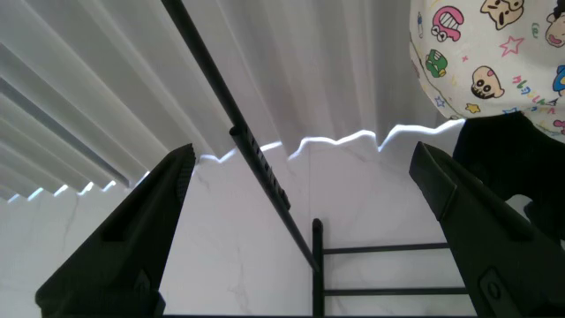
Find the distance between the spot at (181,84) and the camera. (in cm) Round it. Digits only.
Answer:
115
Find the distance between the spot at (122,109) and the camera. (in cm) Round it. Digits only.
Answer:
122
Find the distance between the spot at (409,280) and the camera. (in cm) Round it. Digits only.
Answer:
93
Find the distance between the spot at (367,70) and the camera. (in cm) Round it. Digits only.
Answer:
108
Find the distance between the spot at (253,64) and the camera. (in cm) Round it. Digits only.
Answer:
105
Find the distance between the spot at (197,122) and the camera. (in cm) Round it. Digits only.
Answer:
133
